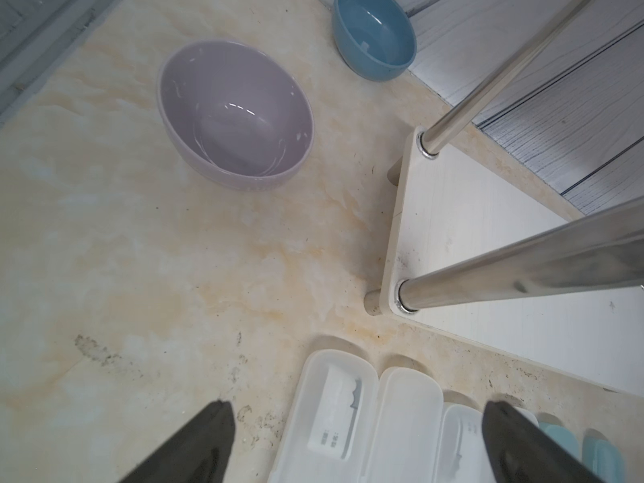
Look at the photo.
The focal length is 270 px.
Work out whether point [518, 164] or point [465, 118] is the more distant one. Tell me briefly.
Point [518, 164] is farther.
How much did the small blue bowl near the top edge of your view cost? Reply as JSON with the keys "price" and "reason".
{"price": null, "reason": "The photo doesn't show what the blue bowl cost, so I can't tell."}
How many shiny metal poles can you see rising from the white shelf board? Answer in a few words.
Two metal poles.
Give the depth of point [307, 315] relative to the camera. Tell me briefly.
Roughly 25.9 cm from the viewpoint.
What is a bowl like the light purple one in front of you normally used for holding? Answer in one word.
Food
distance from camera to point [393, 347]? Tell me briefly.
I'd say 28.1 cm.
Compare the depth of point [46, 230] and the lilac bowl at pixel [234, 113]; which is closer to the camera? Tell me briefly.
Point [46, 230] is in front.
